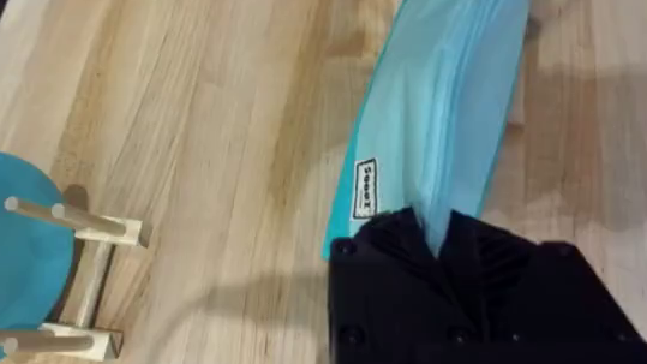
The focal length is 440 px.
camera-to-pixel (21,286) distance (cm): 24.5
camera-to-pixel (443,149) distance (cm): 18.2
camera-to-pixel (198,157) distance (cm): 29.9
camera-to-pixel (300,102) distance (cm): 30.5
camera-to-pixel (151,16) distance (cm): 34.1
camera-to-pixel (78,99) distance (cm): 32.4
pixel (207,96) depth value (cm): 31.4
